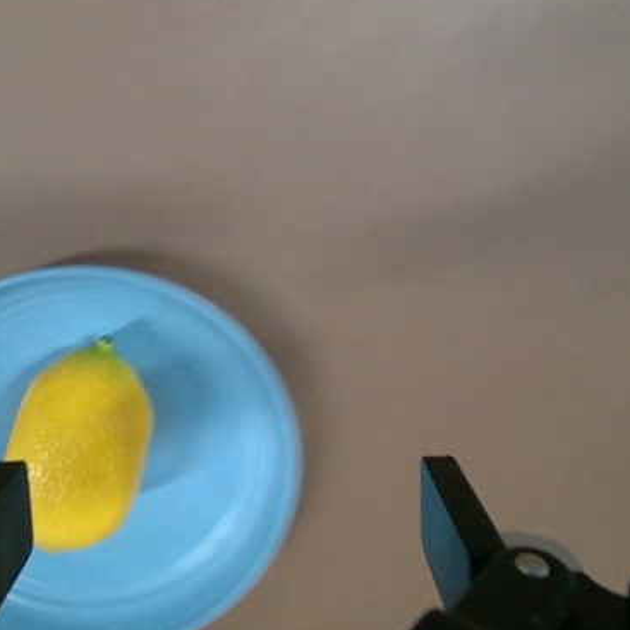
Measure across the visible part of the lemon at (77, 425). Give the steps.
Real size ≈ 7.4 cm
Endpoints: (55, 362), (114, 532)
Size in the image = √((114 − 55)² + (532 − 362)²) = 180 px
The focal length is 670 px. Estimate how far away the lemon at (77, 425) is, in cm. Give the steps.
Distance from the camera = focal length × real size / size in the image = 670 × 7.4 / 180 = 27.5 cm
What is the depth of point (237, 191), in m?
0.308
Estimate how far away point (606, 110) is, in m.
0.317
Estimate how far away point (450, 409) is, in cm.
33.9
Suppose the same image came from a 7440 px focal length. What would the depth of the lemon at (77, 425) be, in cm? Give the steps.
Distance from the camera = focal length × real size / size in the image = 7440 × 7.4 / 180 = 305.9 cm
